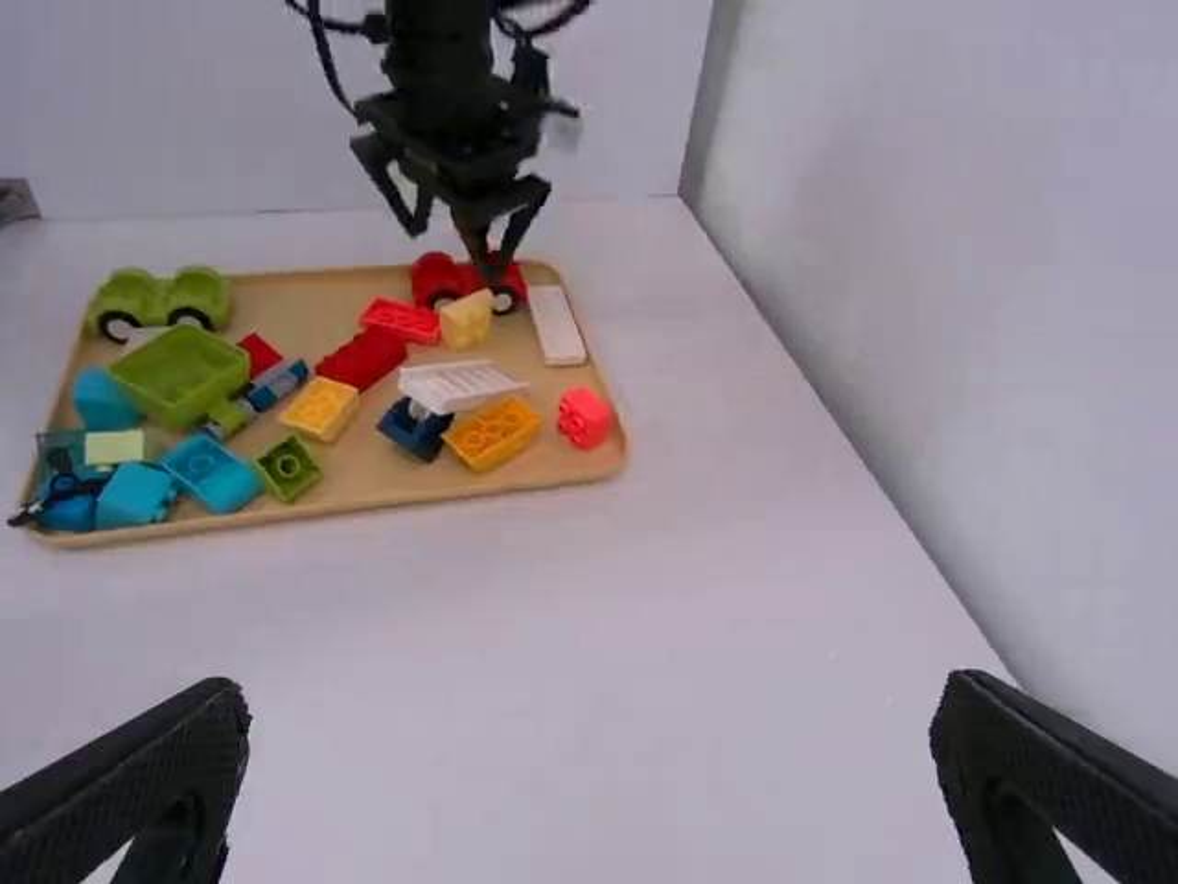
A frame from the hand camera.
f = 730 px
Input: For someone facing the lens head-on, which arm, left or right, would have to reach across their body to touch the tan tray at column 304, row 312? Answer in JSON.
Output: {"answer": "left"}
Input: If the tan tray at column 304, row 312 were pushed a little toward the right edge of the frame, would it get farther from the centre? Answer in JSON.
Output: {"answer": "no"}
